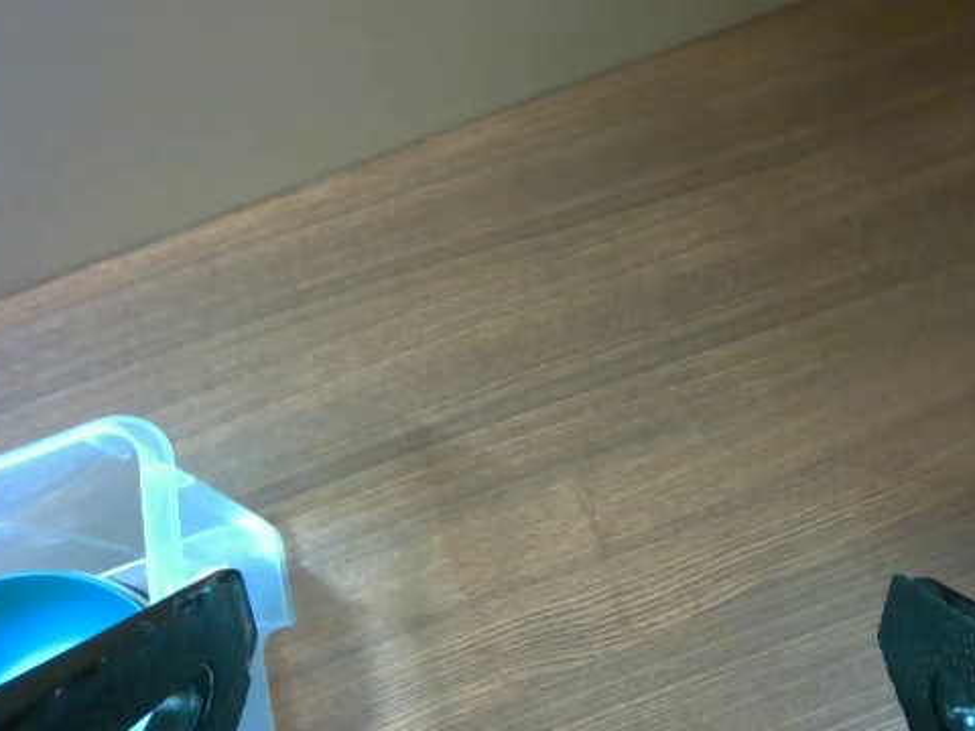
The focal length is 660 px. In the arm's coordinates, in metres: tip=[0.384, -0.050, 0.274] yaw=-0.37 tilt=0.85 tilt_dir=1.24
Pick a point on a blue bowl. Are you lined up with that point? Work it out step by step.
Blue bowl: pixel (17, 618)
Where the gripper would land, going straight down: (610, 644)
Offset right in the picture ≈ -0.300 m
Offset up in the picture ≈ 0.009 m
Picture right, in the arm's axes = (cos(yaw), sin(yaw)) = (cos(-0.37), sin(-0.37)) = (0.932, -0.362)
Picture up, in the arm's axes = (-sin(yaw), cos(yaw)) = (0.362, 0.932)
Move = offset right × picture right + offset up × picture up = -0.300 × (0.932, -0.362) + 0.009 × (0.362, 0.932) = (-0.276, 0.117) m
New position = tip + move = (0.384, -0.050) + (-0.276, 0.117) = (0.108, 0.067) m
Distance to move = √((-0.276)² + 0.117²) = 0.300 m
Lined up (within 0.02 m)? 0.300 ≥ 0.02, so no
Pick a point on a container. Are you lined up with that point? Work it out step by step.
Container: pixel (82, 504)
Where the gripper would land, going straight down: (610, 644)
Offset right in the picture ≈ -0.255 m
Offset up in the picture ≈ 0.059 m
Picture right, in the arm's axes = (cos(yaw), sin(yaw)) = (cos(-0.37), sin(-0.37)) = (0.932, -0.362)
Picture up, in the arm's axes = (-sin(yaw), cos(yaw)) = (0.362, 0.932)
Move = offset right × picture right + offset up × picture up = -0.255 × (0.932, -0.362) + 0.059 × (0.362, 0.932) = (-0.216, 0.147) m
New position = tip + move = (0.384, -0.050) + (-0.216, 0.147) = (0.168, 0.097) m
Distance to move = √((-0.216)² + 0.147²) = 0.261 m
Lined up (within 0.02 m)? 0.261 ≥ 0.02, so no
